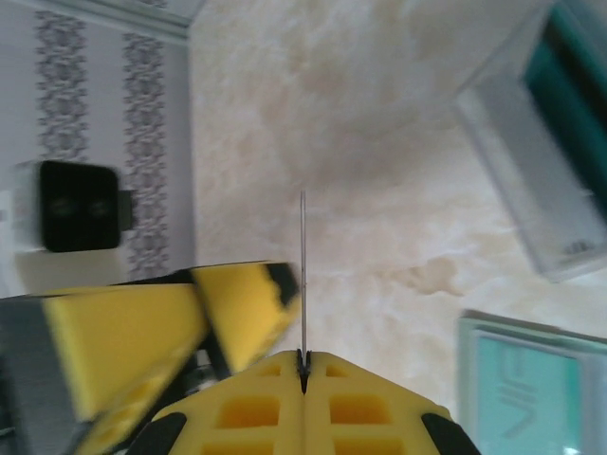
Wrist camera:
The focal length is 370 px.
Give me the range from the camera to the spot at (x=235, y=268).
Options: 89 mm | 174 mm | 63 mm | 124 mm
174 mm
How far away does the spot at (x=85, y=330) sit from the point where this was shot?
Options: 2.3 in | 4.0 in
4.0 in
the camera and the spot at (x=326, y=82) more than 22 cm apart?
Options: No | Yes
Yes
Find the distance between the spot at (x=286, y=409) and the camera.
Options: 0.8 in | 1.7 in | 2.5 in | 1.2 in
2.5 in
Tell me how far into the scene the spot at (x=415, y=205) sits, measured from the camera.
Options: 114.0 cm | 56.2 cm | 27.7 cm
27.7 cm
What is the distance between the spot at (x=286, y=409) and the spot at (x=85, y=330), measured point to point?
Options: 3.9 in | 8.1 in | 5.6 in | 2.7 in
2.7 in
